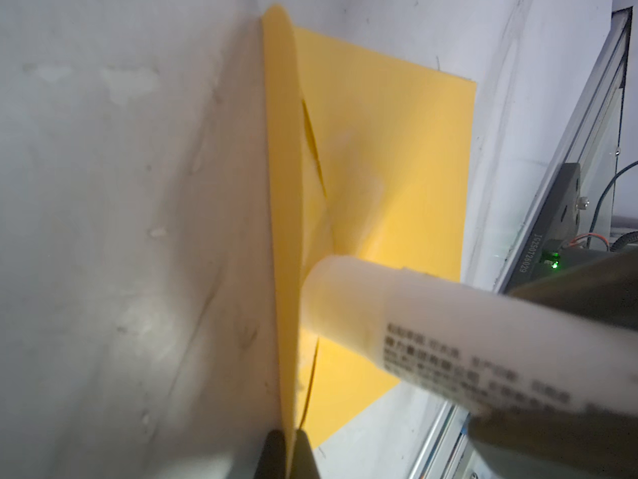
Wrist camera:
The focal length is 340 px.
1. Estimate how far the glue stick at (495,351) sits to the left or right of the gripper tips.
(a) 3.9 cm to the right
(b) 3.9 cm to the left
(a)
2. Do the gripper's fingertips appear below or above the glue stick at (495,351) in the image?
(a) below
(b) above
(a)
